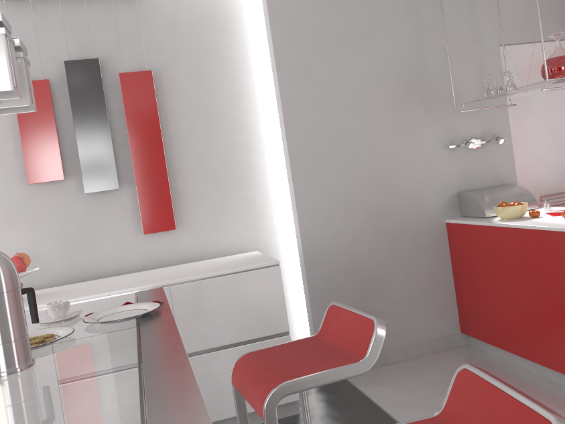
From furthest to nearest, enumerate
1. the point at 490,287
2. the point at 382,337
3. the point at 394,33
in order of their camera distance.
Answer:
the point at 394,33 → the point at 490,287 → the point at 382,337

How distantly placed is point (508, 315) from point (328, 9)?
2.22 m

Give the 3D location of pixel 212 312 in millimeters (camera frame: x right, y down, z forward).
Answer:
(-370, 533, 3199)

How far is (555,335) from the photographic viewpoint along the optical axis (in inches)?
123

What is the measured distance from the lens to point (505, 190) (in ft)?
13.0

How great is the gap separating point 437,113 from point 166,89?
71.4 inches

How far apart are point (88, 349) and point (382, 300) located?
2.78 metres

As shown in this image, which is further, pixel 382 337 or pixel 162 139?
pixel 162 139

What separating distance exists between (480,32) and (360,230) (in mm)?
1648

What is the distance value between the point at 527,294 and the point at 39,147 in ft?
9.65

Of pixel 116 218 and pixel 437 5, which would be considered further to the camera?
pixel 437 5

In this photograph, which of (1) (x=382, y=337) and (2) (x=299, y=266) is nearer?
(1) (x=382, y=337)

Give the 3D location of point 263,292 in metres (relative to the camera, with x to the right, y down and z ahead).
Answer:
(-0.10, 0.44, 3.26)

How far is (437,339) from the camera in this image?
4.04 metres

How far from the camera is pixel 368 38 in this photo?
12.7ft

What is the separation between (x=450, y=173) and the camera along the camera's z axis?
13.3 feet

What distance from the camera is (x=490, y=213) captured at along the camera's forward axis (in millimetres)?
3785

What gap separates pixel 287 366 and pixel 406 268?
2.26 meters

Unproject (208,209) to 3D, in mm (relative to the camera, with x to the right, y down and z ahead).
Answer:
(-475, -16, 3862)

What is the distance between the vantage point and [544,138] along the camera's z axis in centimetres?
423

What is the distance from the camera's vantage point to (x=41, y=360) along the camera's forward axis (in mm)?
1380

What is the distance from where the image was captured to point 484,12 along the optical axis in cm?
409

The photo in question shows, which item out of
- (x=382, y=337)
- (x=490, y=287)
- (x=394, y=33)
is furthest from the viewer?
(x=394, y=33)
